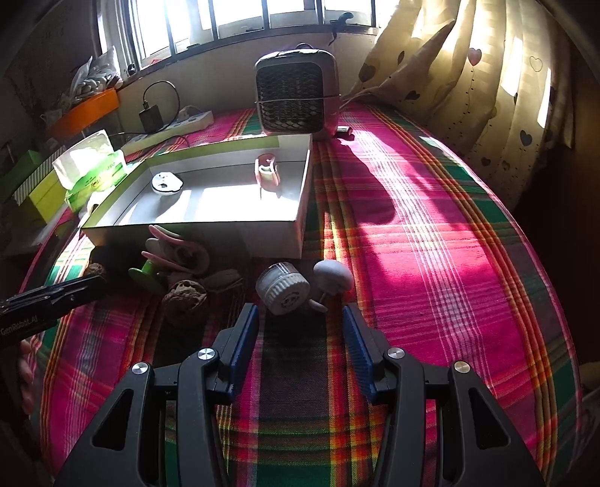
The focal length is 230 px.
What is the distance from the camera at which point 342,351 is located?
118 mm

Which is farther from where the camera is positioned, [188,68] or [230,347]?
[188,68]

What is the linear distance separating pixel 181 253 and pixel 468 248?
222 mm

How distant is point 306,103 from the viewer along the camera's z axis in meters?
0.25

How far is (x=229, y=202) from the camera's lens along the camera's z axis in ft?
0.70

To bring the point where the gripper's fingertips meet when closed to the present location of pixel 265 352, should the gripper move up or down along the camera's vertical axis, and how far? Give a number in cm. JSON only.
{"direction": "down", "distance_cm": 2.1}

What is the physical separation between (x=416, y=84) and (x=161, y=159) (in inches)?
21.04

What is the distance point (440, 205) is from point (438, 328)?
128mm

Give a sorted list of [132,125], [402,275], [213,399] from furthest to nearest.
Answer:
1. [132,125]
2. [402,275]
3. [213,399]

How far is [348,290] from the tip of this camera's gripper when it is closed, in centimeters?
3.2

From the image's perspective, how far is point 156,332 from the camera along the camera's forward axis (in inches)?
5.18

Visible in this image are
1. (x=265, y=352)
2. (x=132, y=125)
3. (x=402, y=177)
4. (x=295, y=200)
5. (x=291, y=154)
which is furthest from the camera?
(x=132, y=125)

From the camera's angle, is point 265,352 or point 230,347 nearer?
point 230,347

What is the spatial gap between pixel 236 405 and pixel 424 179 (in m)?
0.27

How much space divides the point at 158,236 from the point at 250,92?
0.56 meters

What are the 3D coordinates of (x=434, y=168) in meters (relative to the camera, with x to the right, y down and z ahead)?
(0.168, -0.103, 0.237)

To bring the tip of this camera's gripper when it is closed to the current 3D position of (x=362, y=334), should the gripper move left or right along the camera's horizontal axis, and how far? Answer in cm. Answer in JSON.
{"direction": "right", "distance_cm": 2.5}

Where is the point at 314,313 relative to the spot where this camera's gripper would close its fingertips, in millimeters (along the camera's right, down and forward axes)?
(8, 1, 6)

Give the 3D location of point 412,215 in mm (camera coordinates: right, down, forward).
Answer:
(99, -31, 182)

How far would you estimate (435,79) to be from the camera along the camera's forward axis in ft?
1.18

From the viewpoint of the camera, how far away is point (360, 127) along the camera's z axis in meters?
0.34

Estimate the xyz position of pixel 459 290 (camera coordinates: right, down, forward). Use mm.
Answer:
(113, 27, 131)

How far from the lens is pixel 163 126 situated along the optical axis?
0.45 metres

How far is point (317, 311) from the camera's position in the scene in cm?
13.5

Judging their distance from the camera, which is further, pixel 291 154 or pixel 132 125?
pixel 132 125

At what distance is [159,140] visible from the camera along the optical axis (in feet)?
1.38

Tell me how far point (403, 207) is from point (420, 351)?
0.13 meters
